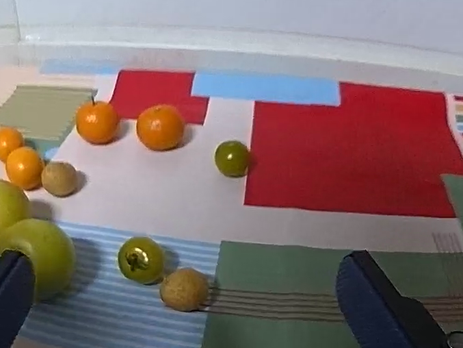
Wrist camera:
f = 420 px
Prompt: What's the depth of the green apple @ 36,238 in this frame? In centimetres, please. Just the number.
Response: 23

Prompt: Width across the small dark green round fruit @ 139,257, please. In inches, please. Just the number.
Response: 1

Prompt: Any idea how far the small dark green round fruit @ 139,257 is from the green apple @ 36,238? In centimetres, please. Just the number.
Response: 6

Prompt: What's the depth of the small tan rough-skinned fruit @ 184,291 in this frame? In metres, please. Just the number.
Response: 0.22

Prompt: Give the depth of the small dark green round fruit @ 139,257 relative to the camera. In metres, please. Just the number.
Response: 0.24

